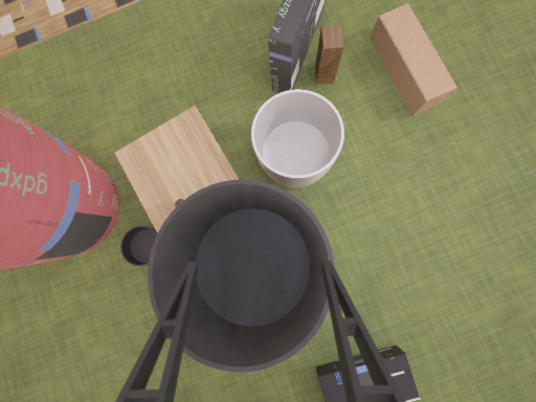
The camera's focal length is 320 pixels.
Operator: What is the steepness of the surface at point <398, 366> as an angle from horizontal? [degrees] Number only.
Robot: 0
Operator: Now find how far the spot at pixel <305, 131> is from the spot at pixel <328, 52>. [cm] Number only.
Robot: 6.2
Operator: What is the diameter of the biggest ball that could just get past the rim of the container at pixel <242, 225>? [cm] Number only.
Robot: 10.3
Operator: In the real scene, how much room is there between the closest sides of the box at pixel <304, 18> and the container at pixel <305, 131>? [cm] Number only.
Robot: 1.9
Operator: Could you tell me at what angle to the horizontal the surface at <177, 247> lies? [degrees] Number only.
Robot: 85
